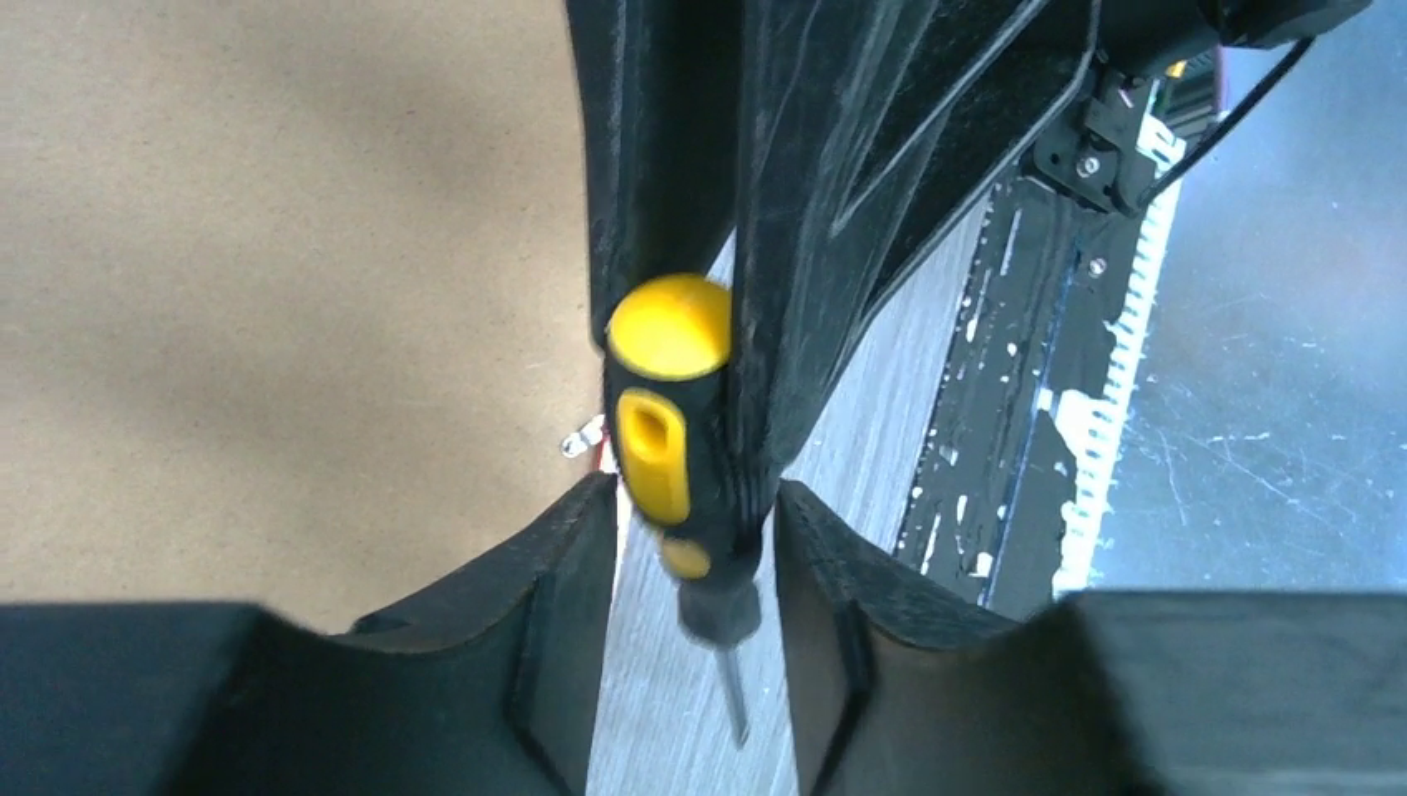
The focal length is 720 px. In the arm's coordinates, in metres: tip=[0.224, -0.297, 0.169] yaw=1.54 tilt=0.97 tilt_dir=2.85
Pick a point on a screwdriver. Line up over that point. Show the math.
Screwdriver: pixel (672, 440)
Spot straight below the gripper: (691, 488)
Offset right in the picture ≈ -0.018 m
Offset up in the picture ≈ 0.010 m
Picture right, in the arm's axes = (cos(yaw), sin(yaw)) = (cos(1.54), sin(1.54)) = (0.031, 1.000)
Picture up, in the arm's axes = (-sin(yaw), cos(yaw)) = (-1.000, 0.031)
Move = offset right × picture right + offset up × picture up = -0.018 × (0.031, 1.000) + 0.010 × (-1.000, 0.031) = (-0.011, -0.018) m
Target = tip + move = (0.224, -0.297) + (-0.011, -0.018) = (0.213, -0.315) m
Distance to move = √((-0.011)² + (-0.018)²) = 0.021 m
Lined up before moving (within 0.02 m)? 0.021 ≥ 0.02, so no
